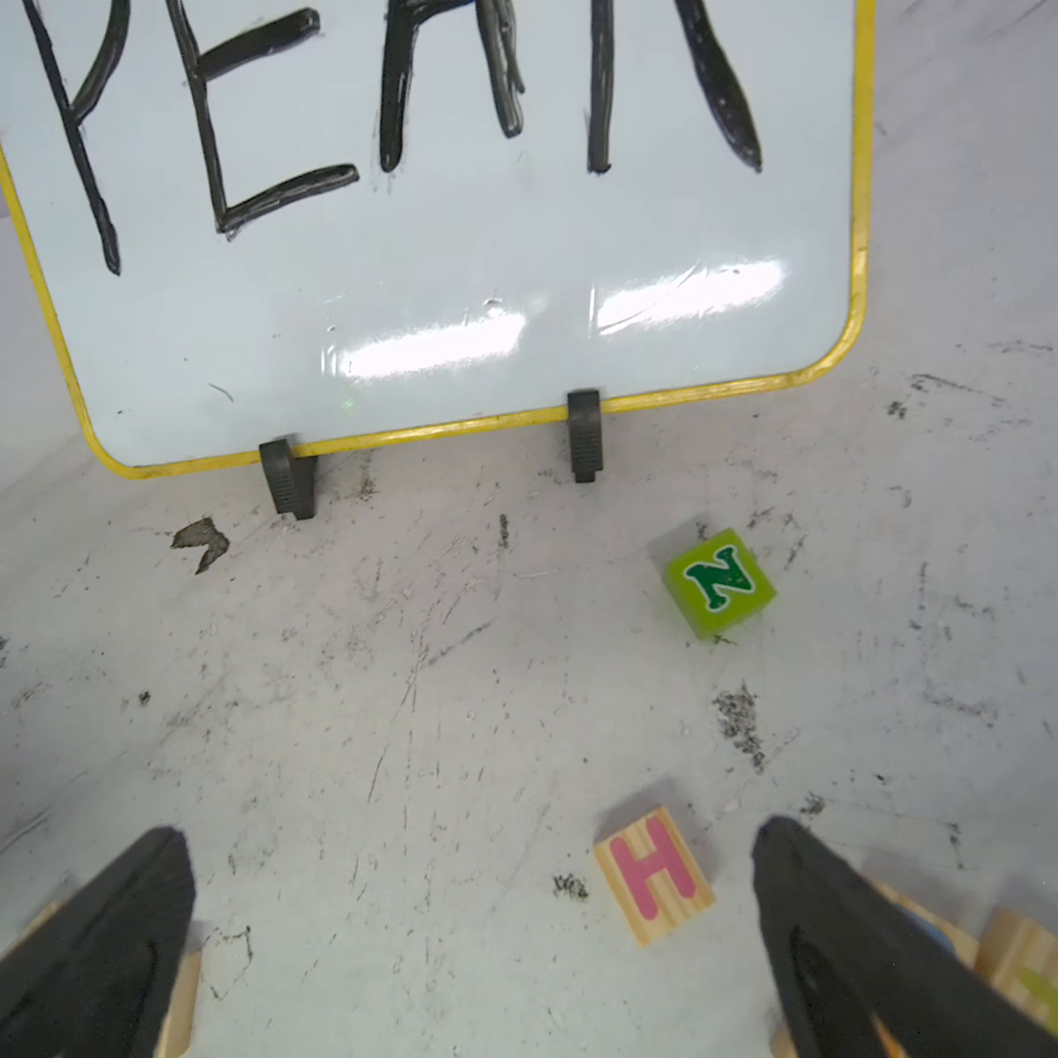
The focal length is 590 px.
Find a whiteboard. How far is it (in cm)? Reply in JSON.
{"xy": [501, 255], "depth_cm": 24.0}
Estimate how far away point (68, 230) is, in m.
0.27
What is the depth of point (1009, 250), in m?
0.27
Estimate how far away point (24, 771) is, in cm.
27.9
